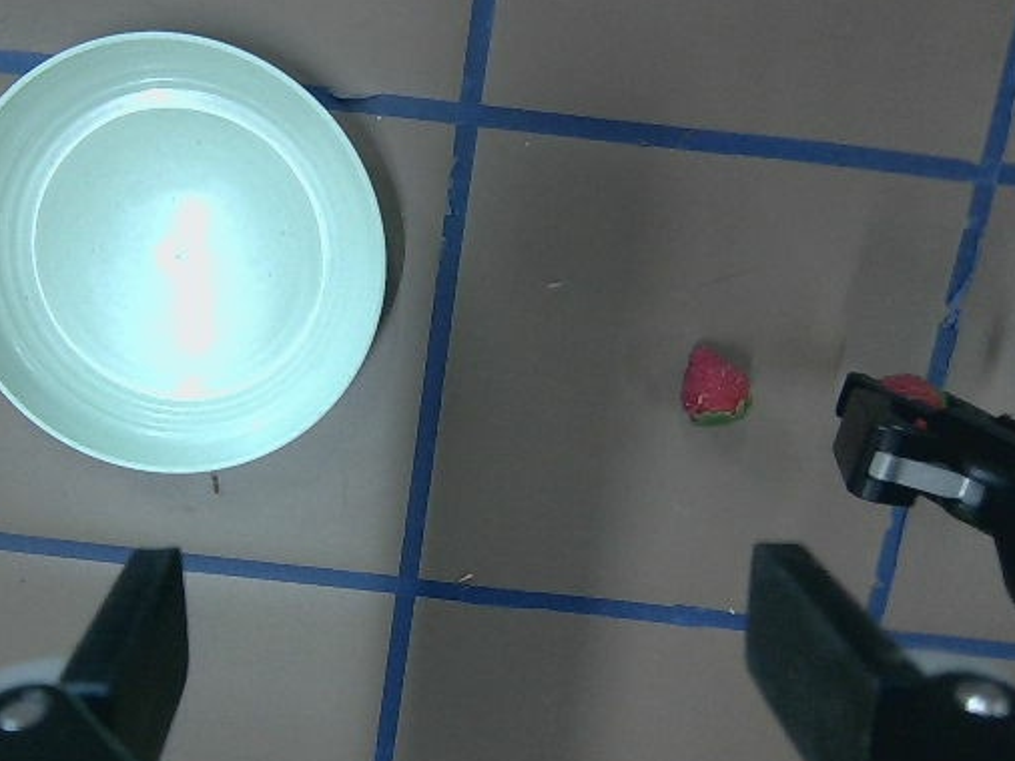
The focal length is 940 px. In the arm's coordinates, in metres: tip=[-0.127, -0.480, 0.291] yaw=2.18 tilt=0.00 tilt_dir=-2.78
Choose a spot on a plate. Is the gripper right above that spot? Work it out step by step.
Plate: pixel (165, 241)
Spot straight below the gripper: (435, 294)
Error right in the image ~ -0.126 m
Error up in the image ~ 0.028 m
Image right, in the arm's axes = (cos(yaw), sin(yaw)) = (cos(2.18), sin(2.18)) = (-0.572, 0.820)
Image up, in the arm's axes = (-sin(yaw), cos(yaw)) = (-0.820, -0.572)
Move = error right * image right + error up * image up = -0.126 * (-0.572, 0.820) + 0.028 * (-0.820, -0.572) = (0.049, -0.119) m
Target = tip + move = (-0.127, -0.480) + (0.049, -0.119) = (-0.078, -0.599) m
Length of the move = sqrt(0.049**2 + (-0.119)**2) = 0.129 m
Lined up (within 0.02 m)? 0.129 >= 0.02, so no
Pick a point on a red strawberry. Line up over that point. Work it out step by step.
Red strawberry: pixel (717, 386)
Spot straight below the gripper: (435, 294)
Error right in the image ~ 0.127 m
Error up in the image ~ -0.040 m
Image right, in the arm's axes = (cos(yaw), sin(yaw)) = (cos(2.18), sin(2.18)) = (-0.572, 0.820)
Image up, in the arm's axes = (-sin(yaw), cos(yaw)) = (-0.820, -0.572)
Move = error right * image right + error up * image up = 0.127 * (-0.572, 0.820) + (-0.040) * (-0.820, -0.572) = (-0.040, 0.127) m
Target = tip + move = (-0.127, -0.480) + (-0.040, 0.127) = (-0.167, -0.353) m
Length of the move = sqrt((-0.040)**2 + 0.127**2) = 0.133 m
Lined up before moving (within 0.02 m)? 0.133 >= 0.02, so no
